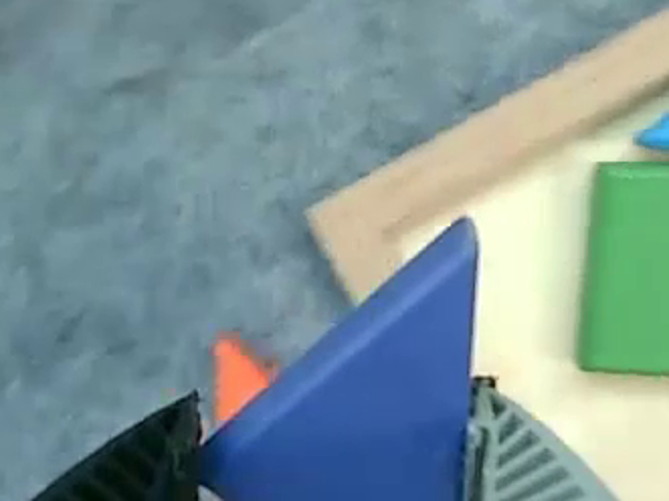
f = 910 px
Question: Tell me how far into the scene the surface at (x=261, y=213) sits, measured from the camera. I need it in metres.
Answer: 0.171 m.

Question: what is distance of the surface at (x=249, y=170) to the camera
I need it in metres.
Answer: 0.170 m.

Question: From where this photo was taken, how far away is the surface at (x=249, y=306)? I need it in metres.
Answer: 0.173 m.

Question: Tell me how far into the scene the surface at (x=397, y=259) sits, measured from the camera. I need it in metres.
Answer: 0.164 m.

